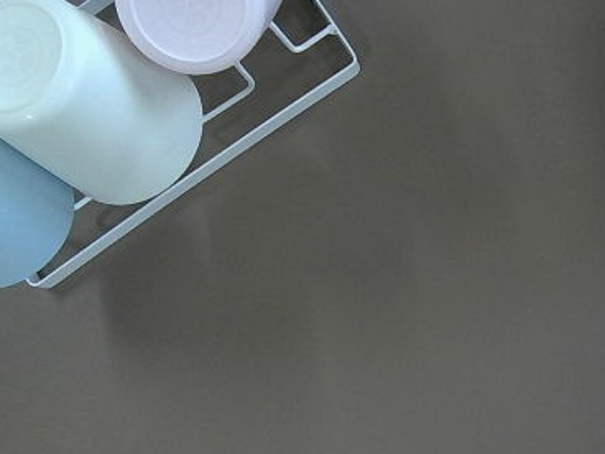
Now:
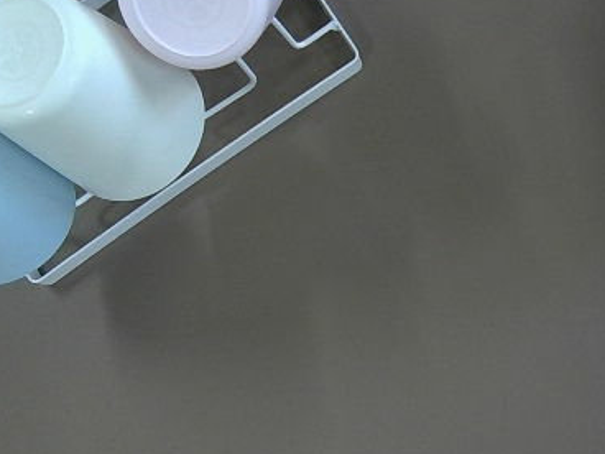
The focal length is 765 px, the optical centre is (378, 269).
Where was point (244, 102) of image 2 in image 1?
[242, 106]
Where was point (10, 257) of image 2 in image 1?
[9, 260]
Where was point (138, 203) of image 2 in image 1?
[137, 206]
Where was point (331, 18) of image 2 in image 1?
[328, 22]
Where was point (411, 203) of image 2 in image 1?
[409, 206]
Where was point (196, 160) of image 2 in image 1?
[195, 163]
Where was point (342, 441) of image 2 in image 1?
[341, 443]
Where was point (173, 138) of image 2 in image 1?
[171, 143]
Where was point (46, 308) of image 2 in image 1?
[45, 311]
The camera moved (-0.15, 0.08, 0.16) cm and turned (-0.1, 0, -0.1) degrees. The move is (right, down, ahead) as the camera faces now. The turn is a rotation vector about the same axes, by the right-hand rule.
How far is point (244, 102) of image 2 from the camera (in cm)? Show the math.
In image 1: (242, 106)
Lens distortion: small
Corrected for the turn = (242, 106) rotated by (0.1, 0, 0.1) degrees = (242, 104)
Parallax in x = 242 - 244 = -2 px, too small to triangulate
Estimated depth: about 44.5 cm
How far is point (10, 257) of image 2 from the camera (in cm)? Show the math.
In image 1: (9, 260)
Lens distortion: small
Corrected for the turn = (9, 260) rotated by (0.1, 0, 0.1) degrees = (9, 258)
Parallax in x = 9 - 10 = -1 px, too small to triangulate
Estimated depth: about 33.5 cm
